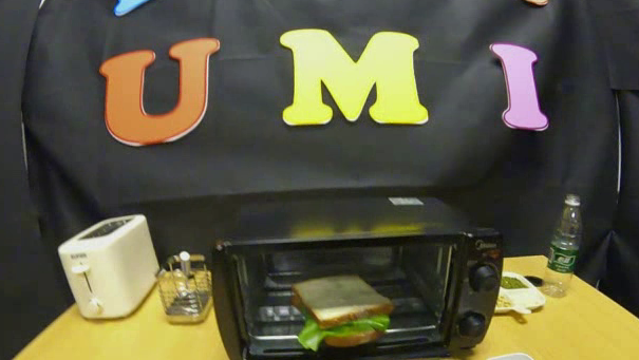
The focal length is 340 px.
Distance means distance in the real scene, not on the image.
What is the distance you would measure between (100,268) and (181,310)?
15.9cm

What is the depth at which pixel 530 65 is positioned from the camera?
759mm

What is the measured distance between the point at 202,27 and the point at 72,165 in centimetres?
49.5

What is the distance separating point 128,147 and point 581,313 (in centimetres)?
101.8

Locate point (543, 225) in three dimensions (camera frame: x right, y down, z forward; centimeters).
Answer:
(63.3, 10.3, 79.9)

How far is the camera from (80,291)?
443 mm

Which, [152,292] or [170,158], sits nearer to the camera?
[152,292]

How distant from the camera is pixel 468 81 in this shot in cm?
76.8

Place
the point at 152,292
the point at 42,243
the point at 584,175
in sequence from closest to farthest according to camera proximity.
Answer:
the point at 152,292
the point at 42,243
the point at 584,175

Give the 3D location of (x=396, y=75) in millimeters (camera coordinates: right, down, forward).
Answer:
(177, -292, 760)

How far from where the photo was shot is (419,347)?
0.346 meters

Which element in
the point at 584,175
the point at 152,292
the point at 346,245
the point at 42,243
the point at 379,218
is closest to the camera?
the point at 346,245

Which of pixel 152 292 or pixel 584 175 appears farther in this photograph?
pixel 584 175

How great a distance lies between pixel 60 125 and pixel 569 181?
1.398m

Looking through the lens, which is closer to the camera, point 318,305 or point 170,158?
point 318,305

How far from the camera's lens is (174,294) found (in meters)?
0.483

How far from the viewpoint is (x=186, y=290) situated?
0.484 meters

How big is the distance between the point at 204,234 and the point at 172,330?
31.8 cm

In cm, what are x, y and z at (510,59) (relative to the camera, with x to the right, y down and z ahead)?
(49.6, -40.7, 75.6)

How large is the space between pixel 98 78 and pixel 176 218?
1.557 ft

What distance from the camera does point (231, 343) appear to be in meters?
0.337

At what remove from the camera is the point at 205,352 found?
0.386 metres

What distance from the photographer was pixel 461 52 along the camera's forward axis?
0.771 meters
